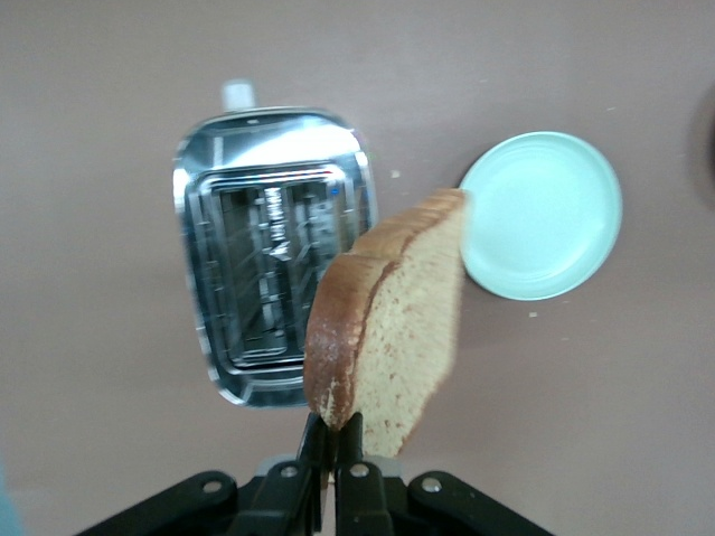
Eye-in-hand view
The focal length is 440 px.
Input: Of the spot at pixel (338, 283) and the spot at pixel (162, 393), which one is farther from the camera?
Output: The spot at pixel (162, 393).
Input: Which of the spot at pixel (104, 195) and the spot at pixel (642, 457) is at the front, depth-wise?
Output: The spot at pixel (104, 195) is nearer the lens.
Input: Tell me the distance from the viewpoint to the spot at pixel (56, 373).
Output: Maybe 22.0 inches.
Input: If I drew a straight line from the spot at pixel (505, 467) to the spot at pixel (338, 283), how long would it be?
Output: roughly 23.0 inches
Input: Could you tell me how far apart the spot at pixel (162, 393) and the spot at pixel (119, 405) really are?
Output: roughly 2.4 inches
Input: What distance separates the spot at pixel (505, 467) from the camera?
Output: It's 23.9 inches away.
